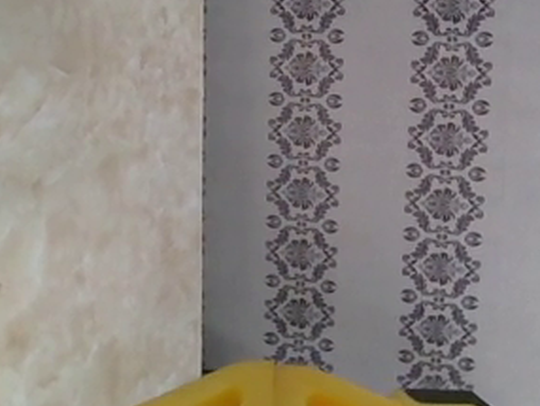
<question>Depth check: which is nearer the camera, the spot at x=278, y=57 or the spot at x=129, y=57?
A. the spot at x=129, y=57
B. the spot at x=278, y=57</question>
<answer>A</answer>
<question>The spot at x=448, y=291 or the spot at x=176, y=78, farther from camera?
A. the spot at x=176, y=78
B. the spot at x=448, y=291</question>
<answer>B</answer>
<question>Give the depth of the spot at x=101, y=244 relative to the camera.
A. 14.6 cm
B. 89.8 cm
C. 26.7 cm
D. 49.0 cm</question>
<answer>D</answer>
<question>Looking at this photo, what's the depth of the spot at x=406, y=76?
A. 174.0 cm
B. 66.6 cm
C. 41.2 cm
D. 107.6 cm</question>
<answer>B</answer>
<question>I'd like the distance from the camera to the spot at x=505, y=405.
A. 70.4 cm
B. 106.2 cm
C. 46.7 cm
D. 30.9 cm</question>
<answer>A</answer>
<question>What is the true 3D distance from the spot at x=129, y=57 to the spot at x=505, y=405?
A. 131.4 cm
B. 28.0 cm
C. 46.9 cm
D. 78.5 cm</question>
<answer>C</answer>
